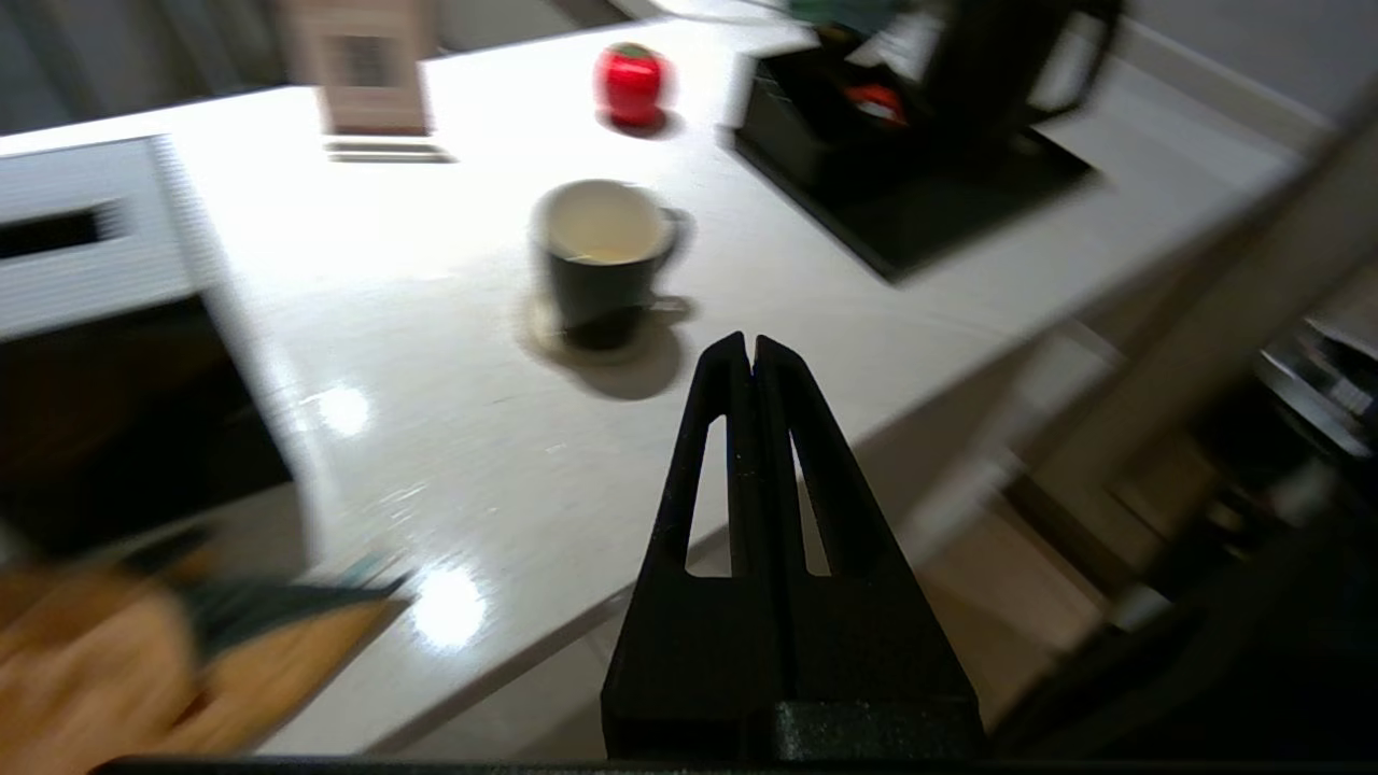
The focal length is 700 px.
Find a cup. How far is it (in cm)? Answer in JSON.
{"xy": [605, 227], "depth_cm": 50.9}
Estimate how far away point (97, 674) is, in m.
0.313
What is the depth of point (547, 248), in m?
0.442
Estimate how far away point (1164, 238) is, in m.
0.728
